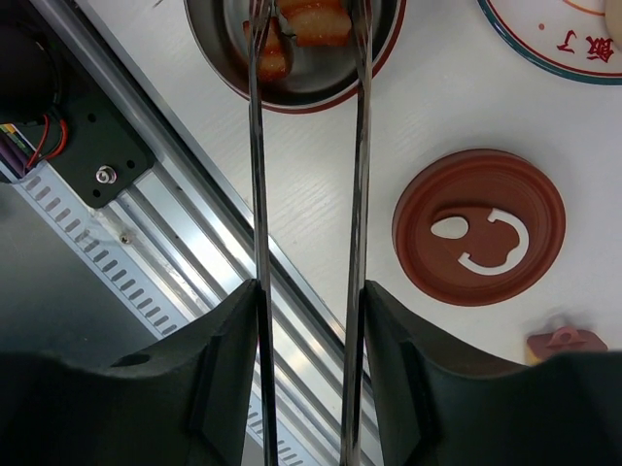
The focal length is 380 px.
finger-to-plate at (560, 34) gap: 8.2 in
